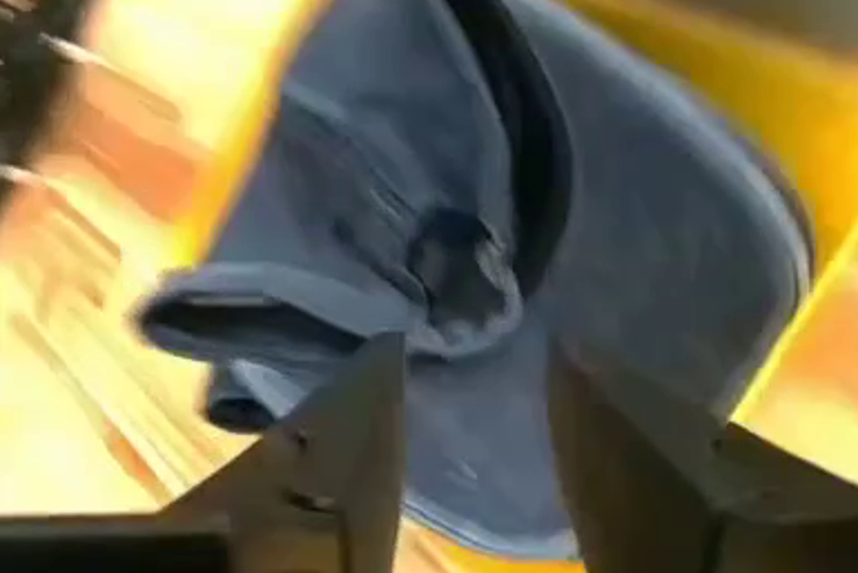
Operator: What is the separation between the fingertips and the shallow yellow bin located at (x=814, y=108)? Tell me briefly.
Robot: The shallow yellow bin located at (x=814, y=108) is 0.204 m away.
